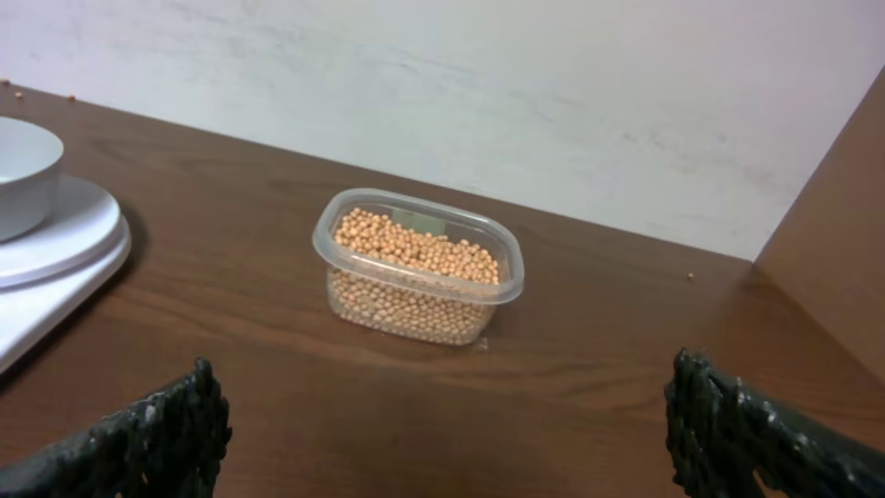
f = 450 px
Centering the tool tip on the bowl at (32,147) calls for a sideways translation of twenty-seven centimetres to the left.
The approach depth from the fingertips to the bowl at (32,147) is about twenty-two centimetres.
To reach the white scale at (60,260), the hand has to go left.
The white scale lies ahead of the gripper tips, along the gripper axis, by seventeen centimetres.
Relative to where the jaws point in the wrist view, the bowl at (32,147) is one centimetre up.
